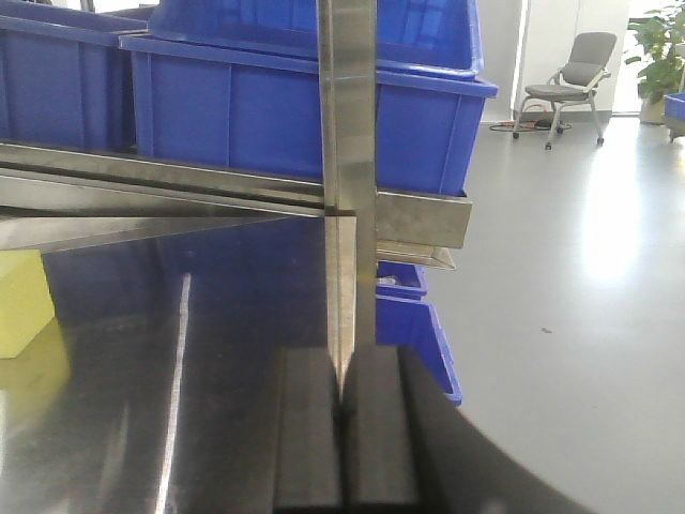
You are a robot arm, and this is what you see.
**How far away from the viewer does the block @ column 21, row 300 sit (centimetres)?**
around 38.1 cm

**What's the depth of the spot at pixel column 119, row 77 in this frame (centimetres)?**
around 69.9 cm

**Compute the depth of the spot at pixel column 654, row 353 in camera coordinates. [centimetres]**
around 167.7 cm

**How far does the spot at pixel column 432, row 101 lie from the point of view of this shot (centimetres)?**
around 64.9 cm

